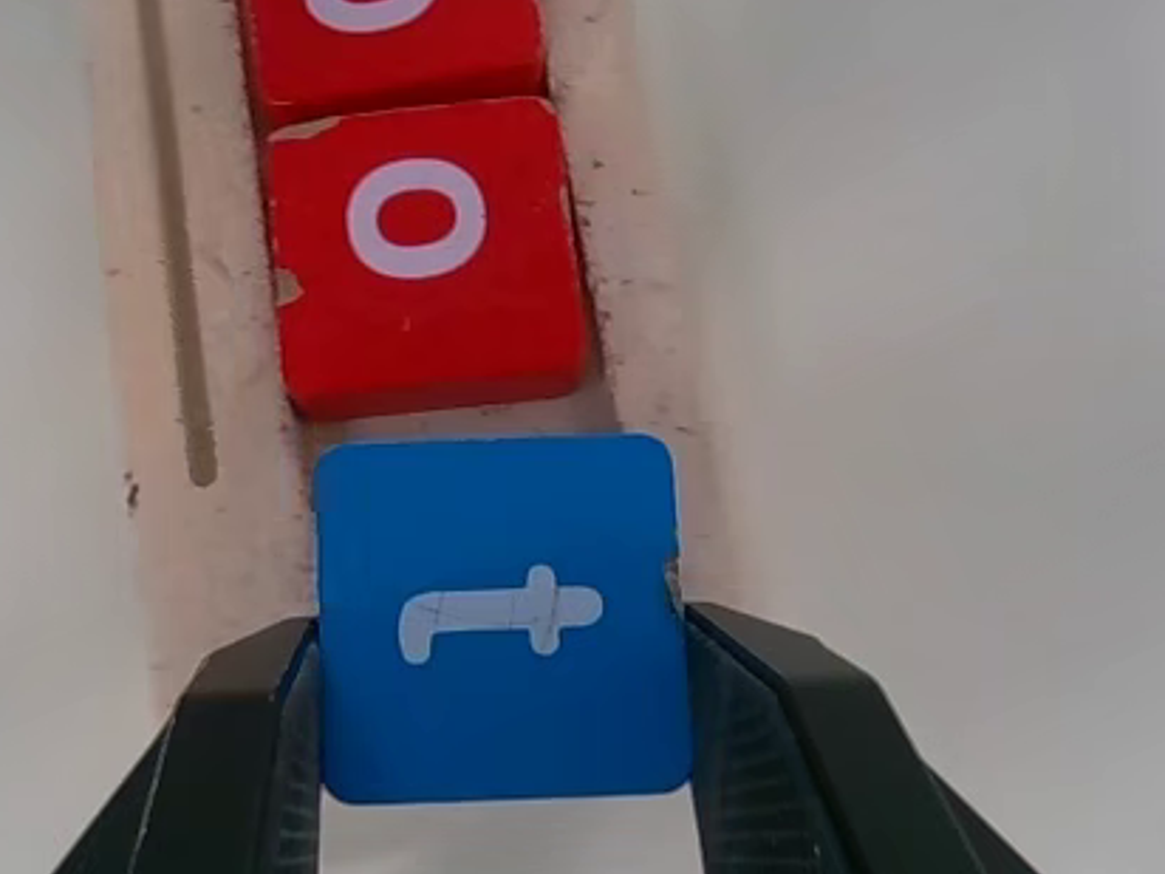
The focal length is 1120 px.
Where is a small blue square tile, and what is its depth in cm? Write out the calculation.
Position in the image: (496, 572)
Endpoints: (320, 627), (676, 611)
Span in the image = sqrt((676 - 320)^2 + (627 - 611)^2) = 356 px
Physical span: about 3.0 cm
Distance from the camera = focal length * physical span / span in the image = 1120 * 3.0 / 356 = 9.4 cm
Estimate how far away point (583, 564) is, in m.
0.096
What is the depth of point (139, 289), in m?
0.119
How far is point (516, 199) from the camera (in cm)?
10.8
